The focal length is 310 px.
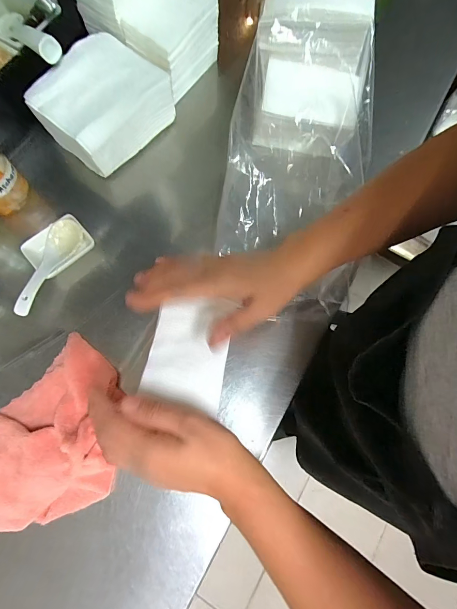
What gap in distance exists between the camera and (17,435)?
338mm

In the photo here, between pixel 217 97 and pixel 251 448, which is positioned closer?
pixel 251 448

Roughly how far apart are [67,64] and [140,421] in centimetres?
45.8

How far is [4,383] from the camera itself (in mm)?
375

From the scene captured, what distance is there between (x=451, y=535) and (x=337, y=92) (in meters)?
0.482

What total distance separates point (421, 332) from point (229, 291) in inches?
6.14

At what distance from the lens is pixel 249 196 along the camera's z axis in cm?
41.2

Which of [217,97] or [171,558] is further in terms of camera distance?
[217,97]

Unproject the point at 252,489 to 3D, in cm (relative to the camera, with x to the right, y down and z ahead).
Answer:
(1.9, 14.9, 25.3)

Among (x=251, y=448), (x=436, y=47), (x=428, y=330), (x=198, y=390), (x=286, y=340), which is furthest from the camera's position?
(x=436, y=47)

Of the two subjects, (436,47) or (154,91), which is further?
(436,47)

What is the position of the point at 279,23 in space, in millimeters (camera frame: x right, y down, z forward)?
(58, -319, 356)

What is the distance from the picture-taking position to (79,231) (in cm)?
41.6

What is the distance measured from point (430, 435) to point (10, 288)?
22.15 inches

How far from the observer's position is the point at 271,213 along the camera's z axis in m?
0.422

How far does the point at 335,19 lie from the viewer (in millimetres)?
359

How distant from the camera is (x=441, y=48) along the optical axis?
70.8 centimetres

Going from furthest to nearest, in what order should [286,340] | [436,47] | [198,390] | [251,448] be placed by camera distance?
[436,47] → [286,340] → [251,448] → [198,390]

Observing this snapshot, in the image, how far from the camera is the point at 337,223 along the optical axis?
0.305 meters

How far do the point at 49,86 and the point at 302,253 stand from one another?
39.7 centimetres

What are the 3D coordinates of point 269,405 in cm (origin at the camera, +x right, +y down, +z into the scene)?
(5.0, 12.3, 38.2)

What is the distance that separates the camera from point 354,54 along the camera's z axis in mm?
399

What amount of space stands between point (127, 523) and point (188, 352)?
20.6 cm
